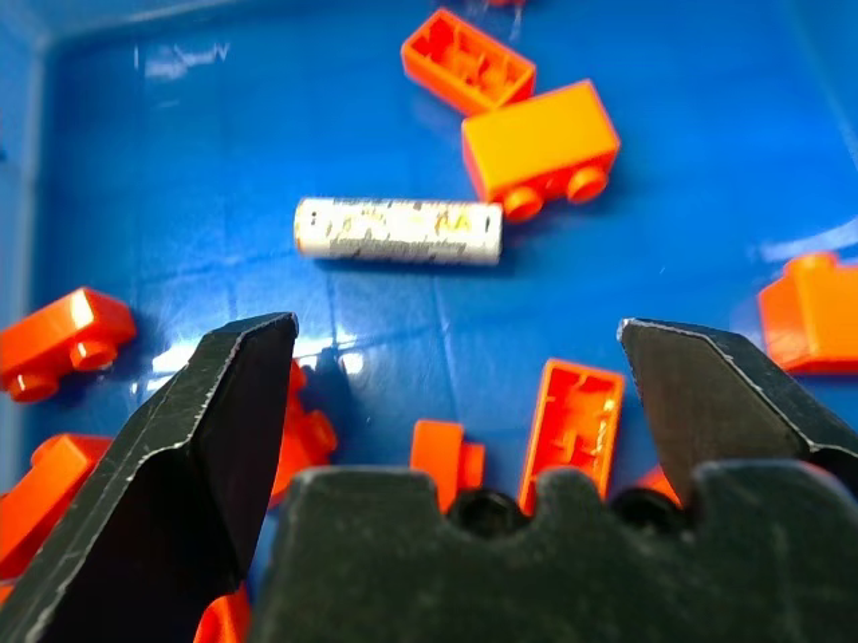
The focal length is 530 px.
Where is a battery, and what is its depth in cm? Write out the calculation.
Location: (335, 228)
Opposite edges: (294, 226), (500, 234)
Apparent span = √((500 − 294)² + (234 − 226)²) = 206 px
Physical span ≈ 5.5 cm
Depth = focal length × physical span / apparent span = 530 × 5.5 / 206 = 14.2 cm
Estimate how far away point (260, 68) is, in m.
0.177
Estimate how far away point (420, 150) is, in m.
0.163
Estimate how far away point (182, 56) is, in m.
0.181
